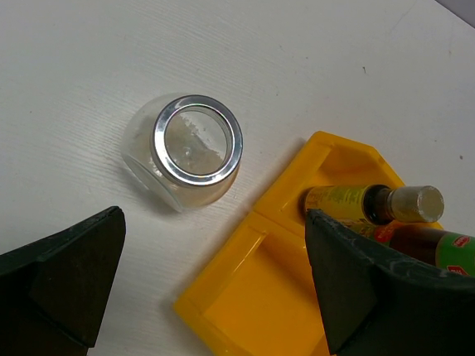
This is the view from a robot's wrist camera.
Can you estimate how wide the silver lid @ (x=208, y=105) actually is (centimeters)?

6.8 centimeters

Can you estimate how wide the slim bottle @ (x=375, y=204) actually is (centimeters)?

3.3 centimeters

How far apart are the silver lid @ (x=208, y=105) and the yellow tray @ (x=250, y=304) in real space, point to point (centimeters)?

21.8 centimeters

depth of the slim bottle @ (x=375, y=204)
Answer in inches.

10.8 inches

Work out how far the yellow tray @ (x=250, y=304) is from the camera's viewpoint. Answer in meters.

0.344 meters

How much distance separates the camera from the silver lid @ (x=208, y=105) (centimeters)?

24.1 centimeters

